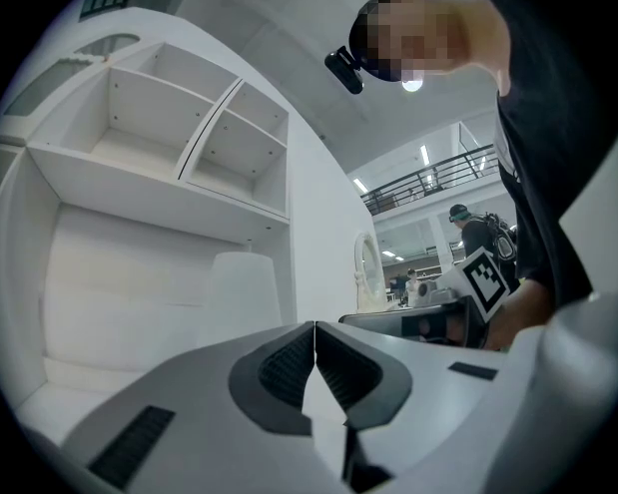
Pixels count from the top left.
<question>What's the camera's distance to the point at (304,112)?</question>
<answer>Roughly 377.0 centimeters</answer>
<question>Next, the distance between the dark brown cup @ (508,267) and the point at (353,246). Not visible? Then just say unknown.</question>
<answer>unknown</answer>
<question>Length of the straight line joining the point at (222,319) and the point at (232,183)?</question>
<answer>Roughly 55.7 centimeters</answer>
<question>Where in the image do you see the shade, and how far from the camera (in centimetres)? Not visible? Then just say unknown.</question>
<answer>(243,295), 20.9 centimeters</answer>
